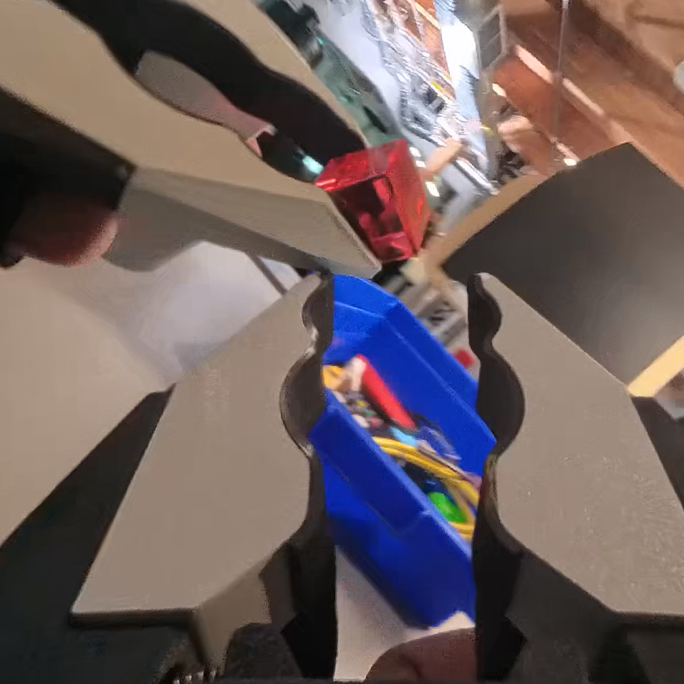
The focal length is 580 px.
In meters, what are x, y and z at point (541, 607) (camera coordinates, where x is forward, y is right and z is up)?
(0.067, 0.025, -0.032)

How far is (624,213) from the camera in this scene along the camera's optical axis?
30.67 inches

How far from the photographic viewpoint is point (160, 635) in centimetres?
6.4

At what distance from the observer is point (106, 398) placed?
262 millimetres

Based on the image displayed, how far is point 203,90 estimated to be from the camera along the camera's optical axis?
164 mm

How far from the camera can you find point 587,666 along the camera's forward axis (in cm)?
6.5

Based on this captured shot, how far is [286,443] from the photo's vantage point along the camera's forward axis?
0.09 m

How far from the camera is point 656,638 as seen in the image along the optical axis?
59 millimetres

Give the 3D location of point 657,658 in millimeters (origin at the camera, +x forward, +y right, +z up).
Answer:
(57, 33, -33)

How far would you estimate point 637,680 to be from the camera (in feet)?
0.18

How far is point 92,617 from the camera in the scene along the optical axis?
2.63 inches
